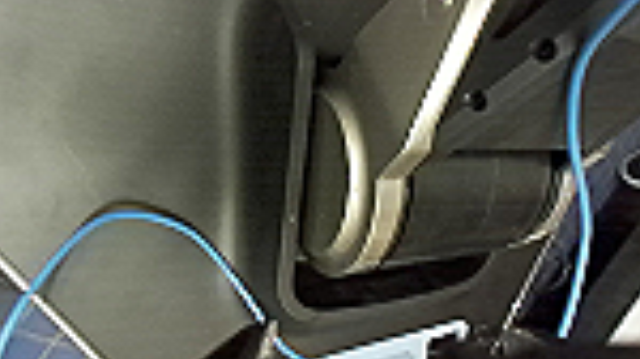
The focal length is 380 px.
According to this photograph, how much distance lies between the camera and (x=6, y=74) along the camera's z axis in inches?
7.53

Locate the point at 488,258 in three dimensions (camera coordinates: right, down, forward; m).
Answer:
(0.151, 0.071, 0.338)

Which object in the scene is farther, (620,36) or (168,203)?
(168,203)

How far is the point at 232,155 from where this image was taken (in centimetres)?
24.6

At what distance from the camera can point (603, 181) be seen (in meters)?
1.061

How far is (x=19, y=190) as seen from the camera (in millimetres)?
198

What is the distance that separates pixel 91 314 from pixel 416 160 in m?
0.203

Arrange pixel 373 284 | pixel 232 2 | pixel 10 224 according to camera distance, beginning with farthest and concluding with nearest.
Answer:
pixel 373 284 → pixel 232 2 → pixel 10 224

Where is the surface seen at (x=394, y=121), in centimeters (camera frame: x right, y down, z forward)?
(3.6, -2.7, 18.3)

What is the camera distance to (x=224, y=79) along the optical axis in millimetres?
238

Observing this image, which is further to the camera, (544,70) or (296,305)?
(296,305)

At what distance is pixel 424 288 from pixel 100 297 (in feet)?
0.777

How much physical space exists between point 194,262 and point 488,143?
0.617 feet

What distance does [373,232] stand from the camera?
198 millimetres

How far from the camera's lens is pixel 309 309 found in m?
0.260

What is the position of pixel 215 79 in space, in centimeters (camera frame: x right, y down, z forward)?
(-6.4, -6.2, 23.7)

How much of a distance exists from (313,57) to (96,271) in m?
0.174

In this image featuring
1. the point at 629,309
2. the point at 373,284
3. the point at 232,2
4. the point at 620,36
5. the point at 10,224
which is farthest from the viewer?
the point at 629,309

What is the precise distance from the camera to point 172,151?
0.232 m

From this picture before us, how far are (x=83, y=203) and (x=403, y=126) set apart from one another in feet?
0.584

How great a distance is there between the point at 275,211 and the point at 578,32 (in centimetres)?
17.6

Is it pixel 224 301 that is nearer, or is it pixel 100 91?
pixel 100 91

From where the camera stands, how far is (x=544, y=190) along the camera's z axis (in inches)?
9.80
